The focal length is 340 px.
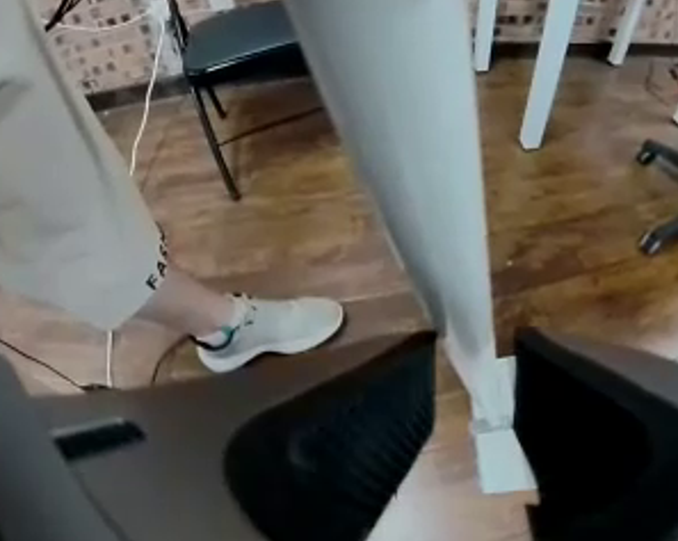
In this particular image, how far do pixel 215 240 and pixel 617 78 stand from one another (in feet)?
5.582

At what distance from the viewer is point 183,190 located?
1.126 meters

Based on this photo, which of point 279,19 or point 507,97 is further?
point 507,97

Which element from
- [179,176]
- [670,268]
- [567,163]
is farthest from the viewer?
[179,176]

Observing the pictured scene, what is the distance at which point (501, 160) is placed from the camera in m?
0.923

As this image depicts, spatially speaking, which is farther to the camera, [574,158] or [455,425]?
[574,158]

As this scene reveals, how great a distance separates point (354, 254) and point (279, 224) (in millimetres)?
237

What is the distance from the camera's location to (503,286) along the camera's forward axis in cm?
74.9

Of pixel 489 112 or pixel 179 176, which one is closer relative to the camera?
pixel 489 112

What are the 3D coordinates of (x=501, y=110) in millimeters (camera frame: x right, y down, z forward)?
(557, -559, 1032)

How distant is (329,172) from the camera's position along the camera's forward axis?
1039mm

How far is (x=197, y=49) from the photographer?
767 millimetres

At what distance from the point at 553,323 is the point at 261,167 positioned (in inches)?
37.20

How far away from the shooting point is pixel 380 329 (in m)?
0.784

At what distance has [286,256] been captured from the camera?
926 millimetres

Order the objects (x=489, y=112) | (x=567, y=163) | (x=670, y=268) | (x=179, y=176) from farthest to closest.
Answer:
1. (x=179, y=176)
2. (x=489, y=112)
3. (x=567, y=163)
4. (x=670, y=268)

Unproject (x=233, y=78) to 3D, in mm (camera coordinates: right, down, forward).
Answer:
(-270, -417, 748)

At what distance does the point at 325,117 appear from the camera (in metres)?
1.174

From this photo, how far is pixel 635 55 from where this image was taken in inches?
41.23

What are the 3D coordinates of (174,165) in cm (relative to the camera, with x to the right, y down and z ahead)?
(-58.5, -32.4, 120.0)

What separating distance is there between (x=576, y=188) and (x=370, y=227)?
24.07 inches

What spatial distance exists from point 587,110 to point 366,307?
107.5cm

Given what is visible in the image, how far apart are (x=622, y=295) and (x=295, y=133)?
111.1 centimetres
